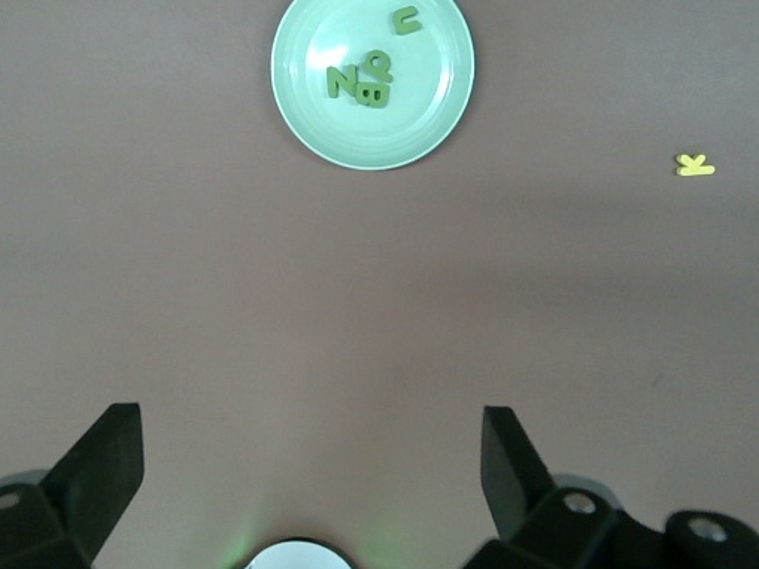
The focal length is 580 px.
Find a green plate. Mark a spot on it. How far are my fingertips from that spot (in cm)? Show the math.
Where the fingertips would meet: pixel (311, 439), depth ≈ 16.4 cm
Green plate: pixel (375, 57), depth ≈ 58.1 cm
Forward = object depth - fingertip depth = 58.1 - 16.4 = 41.7 cm
Right of the fingertips ≈ 3.8 cm
Down from the fingertips ≈ -22.7 cm
Straight-line distance = √(forward² + right² + down²) = √(41.7² + 3.8² + (-22.7)²) = 47.6 cm
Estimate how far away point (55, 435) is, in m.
0.70
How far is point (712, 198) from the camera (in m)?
0.59
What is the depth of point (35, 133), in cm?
62.6
